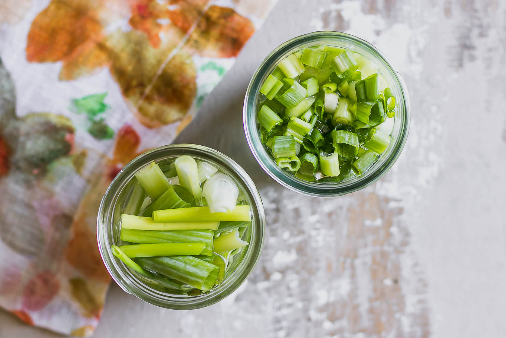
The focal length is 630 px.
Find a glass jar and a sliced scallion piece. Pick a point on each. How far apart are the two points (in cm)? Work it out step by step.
Glass jar: pixel (118, 205), depth ≈ 33.8 cm
Sliced scallion piece: pixel (153, 180), depth ≈ 32.4 cm
Difference across the image ≈ 2.5 cm
Depth difference = 33.8 - 32.4 = 1.4 cm
Total distance = √(difference across the image² + depth difference²) = √(2.5² + 1.4²) = 2.9 cm
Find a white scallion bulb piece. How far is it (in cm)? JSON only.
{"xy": [220, 193], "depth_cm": 31.9}
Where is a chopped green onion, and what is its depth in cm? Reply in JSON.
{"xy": [201, 215], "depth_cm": 31.9}
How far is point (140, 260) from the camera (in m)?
0.320
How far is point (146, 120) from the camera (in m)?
0.379
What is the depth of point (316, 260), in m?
0.395
